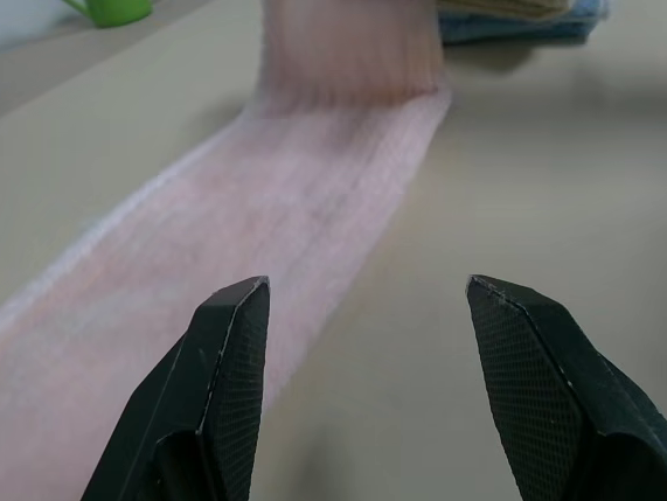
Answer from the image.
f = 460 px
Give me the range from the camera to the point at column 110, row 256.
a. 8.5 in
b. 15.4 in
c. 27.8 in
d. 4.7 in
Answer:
a.
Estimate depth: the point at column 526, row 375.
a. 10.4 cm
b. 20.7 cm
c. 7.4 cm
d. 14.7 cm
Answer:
c.
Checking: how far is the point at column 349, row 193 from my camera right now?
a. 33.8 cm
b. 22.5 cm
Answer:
b.
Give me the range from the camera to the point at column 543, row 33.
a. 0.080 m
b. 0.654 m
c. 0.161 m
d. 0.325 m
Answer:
d.
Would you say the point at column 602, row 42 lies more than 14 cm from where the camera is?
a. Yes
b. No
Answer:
a.
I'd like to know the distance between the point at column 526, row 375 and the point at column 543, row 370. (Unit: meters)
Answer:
0.006 m
